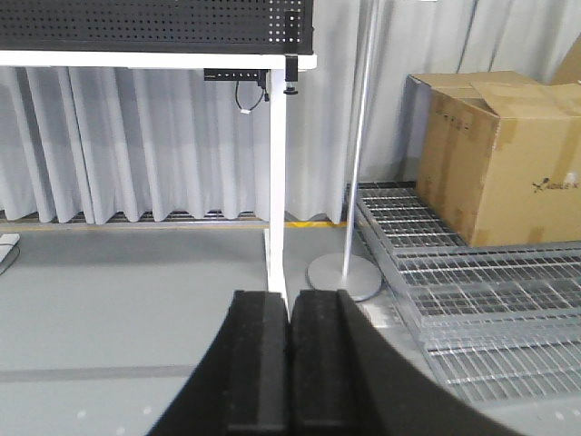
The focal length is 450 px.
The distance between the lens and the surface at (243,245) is 1.88 m.
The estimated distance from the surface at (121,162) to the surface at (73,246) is 0.39 m.
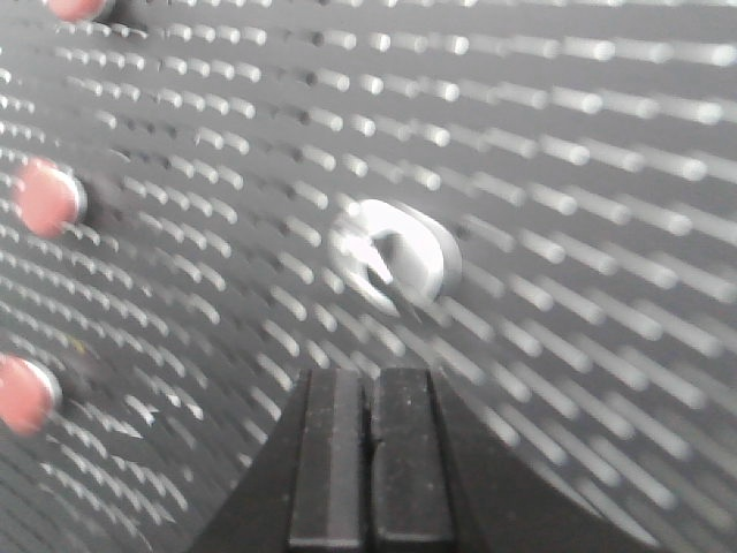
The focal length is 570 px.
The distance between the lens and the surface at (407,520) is 0.07 m.
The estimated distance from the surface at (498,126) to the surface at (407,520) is 0.17 m.
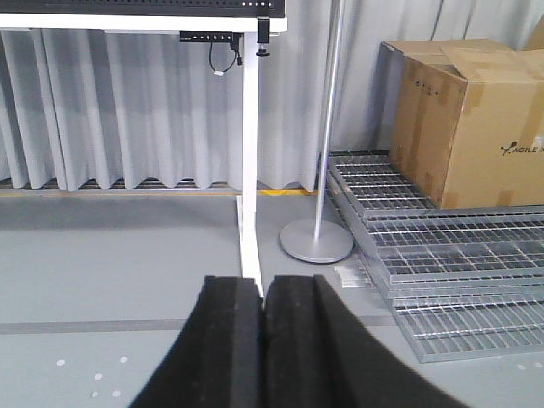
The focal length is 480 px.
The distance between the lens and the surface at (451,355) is 1.32 m.
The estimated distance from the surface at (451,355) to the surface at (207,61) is 1.34 m.
